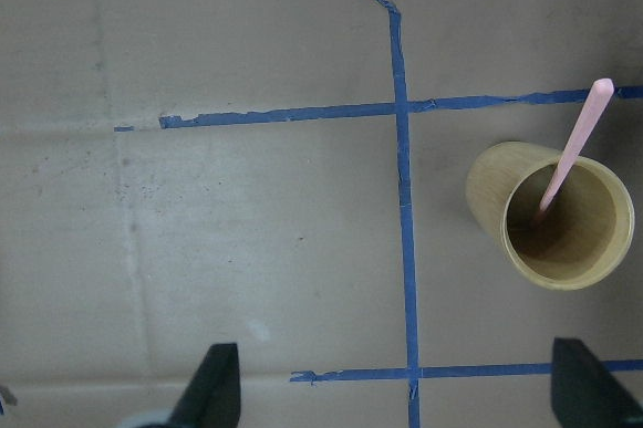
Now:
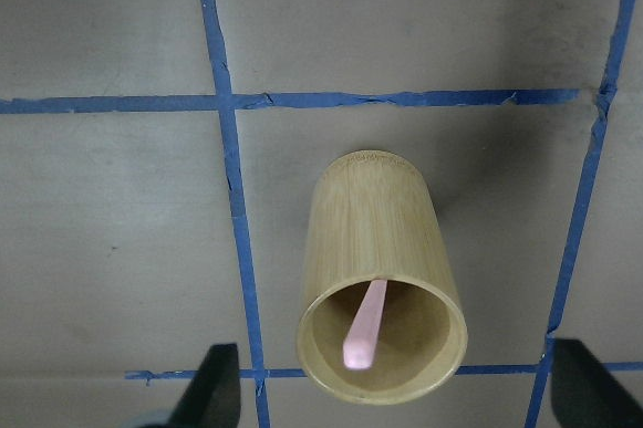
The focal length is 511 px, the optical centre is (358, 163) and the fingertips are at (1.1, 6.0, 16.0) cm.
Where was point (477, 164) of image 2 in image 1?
[599, 147]
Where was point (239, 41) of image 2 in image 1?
[414, 62]
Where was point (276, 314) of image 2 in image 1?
[431, 304]
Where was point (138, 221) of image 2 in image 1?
[324, 212]
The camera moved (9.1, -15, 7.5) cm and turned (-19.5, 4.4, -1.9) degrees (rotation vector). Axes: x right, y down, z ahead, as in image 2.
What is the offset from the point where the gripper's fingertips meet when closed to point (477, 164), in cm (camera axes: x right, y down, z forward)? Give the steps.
In image 1: (599, 147)
Lens distortion: small
With the camera's turn undone = (599, 147) rotated by (19.5, -4.4, 1.9) degrees = (570, -24)
Parallax in y = -24 − 164 = -188 px
Pixels from centre = -24 − 163 = -187 px
Depth = (focal length × move down − pixels from centre × move ahead) / parallax = (511 × (-15) − (-187) × 7.5) / (-188) = (-7665 − (-1402.5)) / (-188) = -6262.5 / (-188) = 33.3 cm
Right of the camera = (x − centre x) × depth / focal length = (477 − 358) × 33.3 / 511 = 7.8 cm
Down from the camera = (y − centre y) × depth / focal length = (164 − 163) × 33.3 / 511 = 0.1 cm
Offset = (right, down, depth) − fingertips = (7.8, 0.1, 33.3) − (1.1, 6.0, 16.0) = (6.7, -5.9, 17.3) cm
Would the fingertips close on that exact spot? no
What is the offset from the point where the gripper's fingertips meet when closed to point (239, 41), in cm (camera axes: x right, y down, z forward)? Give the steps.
In image 1: (414, 62)
Lens distortion: small
With the camera's turn undone = (414, 62) rotated by (19.5, -4.4, 1.9) degrees = (386, -137)
Parallax in y = -137 − 41 = -178 px
Pixels from centre = -137 − 163 = -300 px
Depth = (focal length × move down − pixels from centre × move ahead) / parallax = (511 × (-15) − (-300) × 7.5) / (-178) = (-7665 − (-2250)) / (-178) = -5415 / (-178) = 30.4 cm
Right of the camera = (x − centre x) × depth / focal length = (239 − 358) × 30.4 / 511 = -7.1 cm
Down from the camera = (y − centre y) × depth / focal length = (41 − 163) × 30.4 / 511 = -7.3 cm
Offset = (right, down, depth) − fingertips = (-7.1, -7.3, 30.4) − (1.1, 6.0, 16.0) = (-8.2, -13.3, 14.4) cm
Would the fingertips close on that exact spot? no
